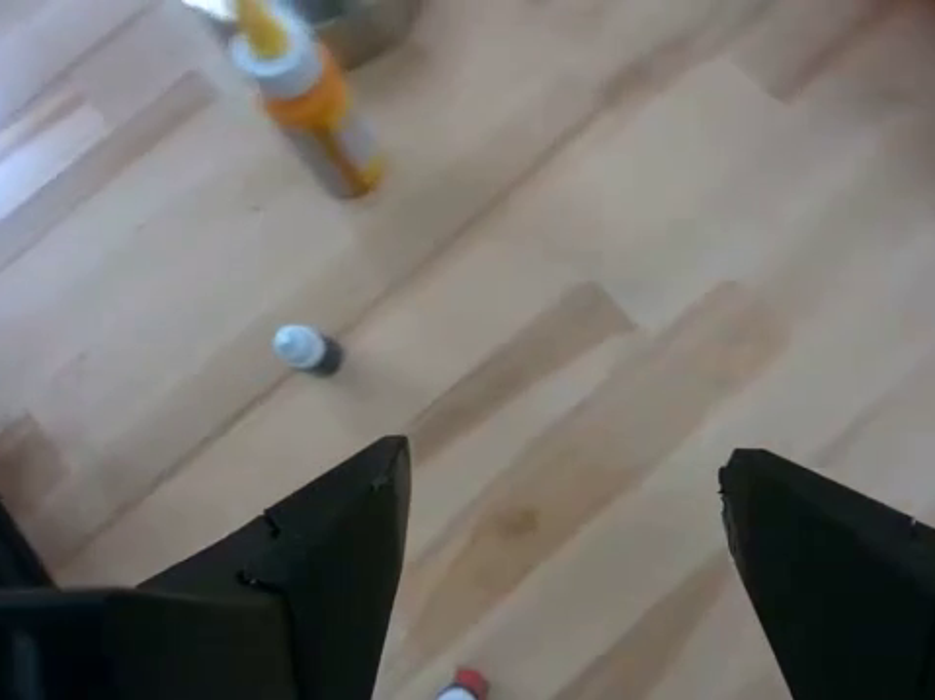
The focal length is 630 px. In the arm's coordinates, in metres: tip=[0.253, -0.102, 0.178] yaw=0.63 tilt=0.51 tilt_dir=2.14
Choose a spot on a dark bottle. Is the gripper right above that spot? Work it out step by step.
Dark bottle: pixel (305, 348)
Going straight down, the gripper lands at: (527, 463)
Error right in the image ≈ -0.093 m
Error up in the image ≈ 0.048 m
Image right, in the arm's axes = (cos(yaw), sin(yaw)) = (cos(0.63), sin(0.63)) = (0.808, 0.589)
Image up, in the arm's axes = (-sin(yaw), cos(yaw)) = (-0.589, 0.808)
Move = error right × image right + error up × image up = -0.093 × (0.808, 0.589) + 0.048 × (-0.589, 0.808) = (-0.103, -0.016) m
New position = tip + move = (0.253, -0.102) + (-0.103, -0.016) = (0.150, -0.118) m
Length of the move = √((-0.103)² + (-0.016)²) = 0.104 m
Lined up (within 0.02 m)? 0.104 ≥ 0.02, so no
